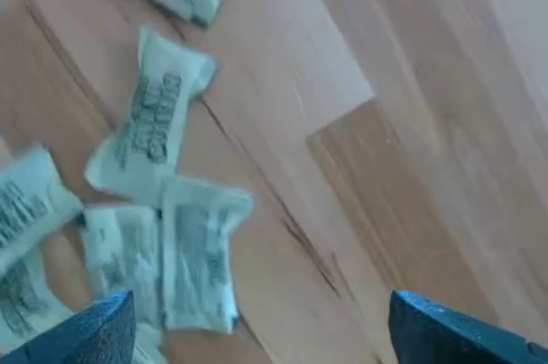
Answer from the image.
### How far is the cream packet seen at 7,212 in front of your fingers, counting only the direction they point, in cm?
6.0 centimetres

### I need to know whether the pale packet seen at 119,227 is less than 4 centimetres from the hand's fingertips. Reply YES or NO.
NO

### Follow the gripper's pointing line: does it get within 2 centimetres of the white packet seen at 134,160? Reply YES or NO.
NO

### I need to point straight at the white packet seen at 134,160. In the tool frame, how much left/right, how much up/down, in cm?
Left: 4.6 centimetres, up: 2.4 centimetres

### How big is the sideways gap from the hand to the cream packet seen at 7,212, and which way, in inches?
Left: 3.7 inches

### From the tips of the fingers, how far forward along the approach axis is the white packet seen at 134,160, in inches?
2.7 inches

